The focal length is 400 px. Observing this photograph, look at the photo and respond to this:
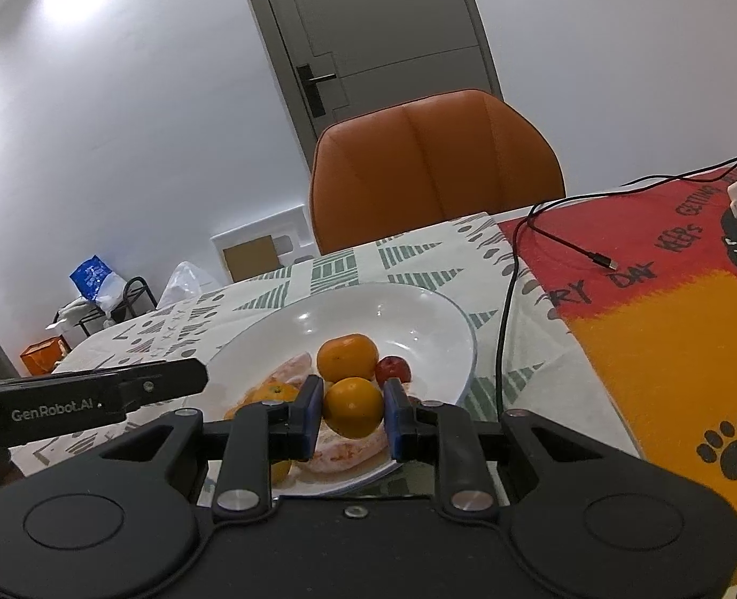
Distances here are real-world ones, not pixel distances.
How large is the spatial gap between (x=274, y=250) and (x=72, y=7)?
1.705 meters

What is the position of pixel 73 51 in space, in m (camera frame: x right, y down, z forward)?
(-1.431, -1.206, 1.250)

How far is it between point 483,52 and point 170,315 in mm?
1585

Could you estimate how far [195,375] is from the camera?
16.7 centimetres

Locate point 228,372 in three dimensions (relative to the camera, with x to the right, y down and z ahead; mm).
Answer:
(-112, 59, 303)

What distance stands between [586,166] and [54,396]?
1321 mm

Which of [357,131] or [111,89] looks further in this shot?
[111,89]

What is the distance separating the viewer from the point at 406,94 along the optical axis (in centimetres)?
149.4

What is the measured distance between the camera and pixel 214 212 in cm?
170.2

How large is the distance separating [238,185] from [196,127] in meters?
0.336

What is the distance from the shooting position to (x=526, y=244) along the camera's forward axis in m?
0.406

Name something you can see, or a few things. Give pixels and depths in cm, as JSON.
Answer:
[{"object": "orange", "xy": [353, 407], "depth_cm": 11.9}]

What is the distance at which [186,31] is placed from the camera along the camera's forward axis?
4.273 ft

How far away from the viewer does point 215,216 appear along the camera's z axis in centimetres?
171.2

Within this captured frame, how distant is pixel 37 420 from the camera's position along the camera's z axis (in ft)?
0.309

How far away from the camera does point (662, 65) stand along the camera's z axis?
1.771ft

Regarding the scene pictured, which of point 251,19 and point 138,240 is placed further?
point 138,240

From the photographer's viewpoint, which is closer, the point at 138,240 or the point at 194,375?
the point at 194,375
